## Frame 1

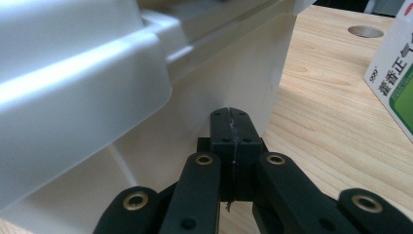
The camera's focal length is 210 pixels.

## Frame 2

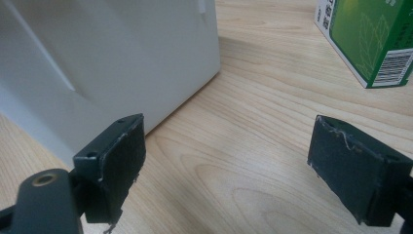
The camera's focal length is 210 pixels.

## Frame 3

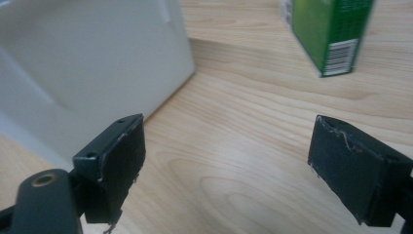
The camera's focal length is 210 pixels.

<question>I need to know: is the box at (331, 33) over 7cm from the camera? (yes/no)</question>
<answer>yes</answer>
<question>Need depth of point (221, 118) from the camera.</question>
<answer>approx. 18.2cm</answer>
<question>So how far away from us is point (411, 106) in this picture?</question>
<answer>approx. 15.1cm</answer>
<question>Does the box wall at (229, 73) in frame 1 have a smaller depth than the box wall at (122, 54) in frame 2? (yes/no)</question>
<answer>yes</answer>
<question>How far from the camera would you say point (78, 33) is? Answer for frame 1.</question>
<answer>approx. 4.7cm</answer>
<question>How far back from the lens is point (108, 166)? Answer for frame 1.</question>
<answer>approx. 6.7cm</answer>
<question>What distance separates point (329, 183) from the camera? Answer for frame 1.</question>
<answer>approx. 16.0cm</answer>
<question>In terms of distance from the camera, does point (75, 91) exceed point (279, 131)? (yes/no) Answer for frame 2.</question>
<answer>no</answer>
